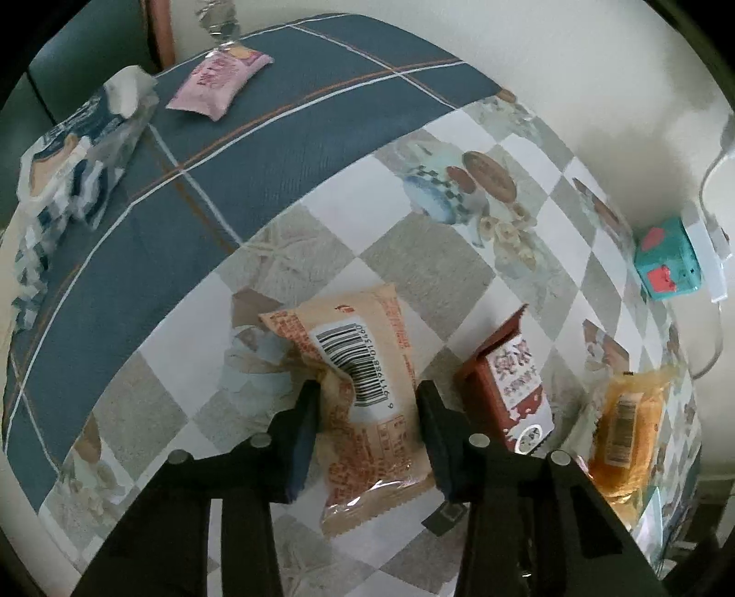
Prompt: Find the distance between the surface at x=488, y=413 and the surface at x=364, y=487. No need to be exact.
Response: ~3 inches.

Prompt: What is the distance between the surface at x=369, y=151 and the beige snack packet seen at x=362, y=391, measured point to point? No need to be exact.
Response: ~6 inches.

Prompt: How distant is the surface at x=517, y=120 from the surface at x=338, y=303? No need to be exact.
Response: ~12 inches.

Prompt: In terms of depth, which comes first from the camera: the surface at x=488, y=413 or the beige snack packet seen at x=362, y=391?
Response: The beige snack packet seen at x=362, y=391.

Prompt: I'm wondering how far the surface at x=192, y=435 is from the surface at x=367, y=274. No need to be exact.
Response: ~5 inches.

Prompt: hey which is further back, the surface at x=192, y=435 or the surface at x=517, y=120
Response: The surface at x=517, y=120.

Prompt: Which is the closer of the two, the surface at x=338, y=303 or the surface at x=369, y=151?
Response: The surface at x=338, y=303.

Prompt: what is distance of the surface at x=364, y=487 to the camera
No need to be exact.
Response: ~4 inches.

